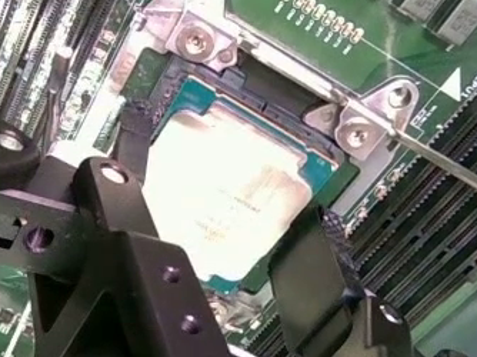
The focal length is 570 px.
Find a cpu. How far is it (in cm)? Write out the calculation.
Position in the image: (232, 194)
Edges: (159, 134), (283, 231)
Span in pixels = √((283 − 159)² + (231 − 134)²) = 157 px
True span ≈ 4.3 cm
Depth = focal length × true span / span in pixels = 570 × 4.3 / 157 = 15.6 cm
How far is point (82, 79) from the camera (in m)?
0.142
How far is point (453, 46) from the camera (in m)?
0.133
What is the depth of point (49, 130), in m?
0.150
